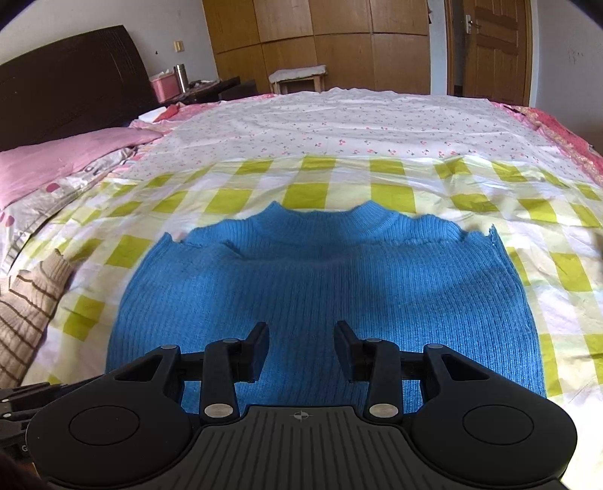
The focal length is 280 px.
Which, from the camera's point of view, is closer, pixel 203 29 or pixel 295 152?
pixel 295 152

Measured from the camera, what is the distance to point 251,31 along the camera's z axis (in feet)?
5.318

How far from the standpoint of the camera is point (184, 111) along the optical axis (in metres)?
1.142

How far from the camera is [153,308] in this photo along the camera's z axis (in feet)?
0.722

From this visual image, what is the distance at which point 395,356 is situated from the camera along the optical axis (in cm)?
8.5

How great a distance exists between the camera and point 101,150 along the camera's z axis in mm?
692

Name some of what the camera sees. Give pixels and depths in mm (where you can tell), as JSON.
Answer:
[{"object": "yellow-and-white checked bed sheet", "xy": [309, 192], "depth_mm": 365}, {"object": "blue ribbed knit sweater", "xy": [320, 294], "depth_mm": 214}, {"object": "dark headboard", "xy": [72, 83]}, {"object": "wooden door", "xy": [498, 49]}]

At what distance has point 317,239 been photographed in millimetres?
285

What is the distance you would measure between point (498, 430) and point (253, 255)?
0.861 feet

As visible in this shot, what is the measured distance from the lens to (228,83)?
1426 millimetres

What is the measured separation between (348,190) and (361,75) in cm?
192.8

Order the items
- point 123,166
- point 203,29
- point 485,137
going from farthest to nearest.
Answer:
point 203,29 > point 123,166 > point 485,137

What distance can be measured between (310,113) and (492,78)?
232.9 cm

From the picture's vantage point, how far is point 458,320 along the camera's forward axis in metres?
0.174

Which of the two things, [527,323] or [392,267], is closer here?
[527,323]

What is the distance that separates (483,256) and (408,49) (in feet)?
6.883

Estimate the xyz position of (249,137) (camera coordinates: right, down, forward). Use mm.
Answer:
(-130, -301, 636)

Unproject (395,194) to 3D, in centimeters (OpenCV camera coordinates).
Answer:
(11.8, -8.4, 33.9)
